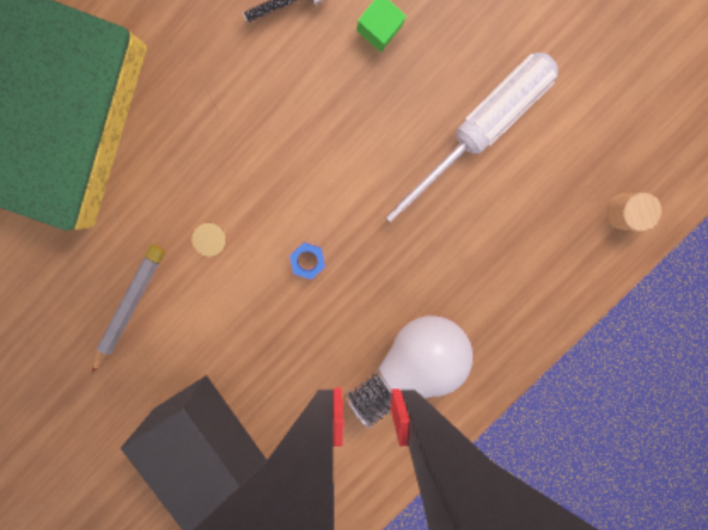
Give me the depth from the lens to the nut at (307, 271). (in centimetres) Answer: 33.1 centimeters.
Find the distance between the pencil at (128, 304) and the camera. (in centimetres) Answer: 32.9 centimeters.
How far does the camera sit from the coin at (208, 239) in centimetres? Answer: 33.4 centimeters.
